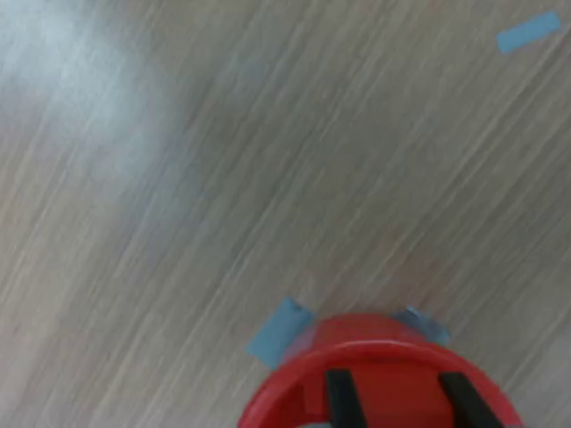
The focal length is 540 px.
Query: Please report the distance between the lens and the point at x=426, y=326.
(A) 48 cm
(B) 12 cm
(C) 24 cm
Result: C
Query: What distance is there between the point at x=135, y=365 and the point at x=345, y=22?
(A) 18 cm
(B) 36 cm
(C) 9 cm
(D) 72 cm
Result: A
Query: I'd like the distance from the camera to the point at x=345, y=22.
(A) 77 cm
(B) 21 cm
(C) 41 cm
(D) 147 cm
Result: B
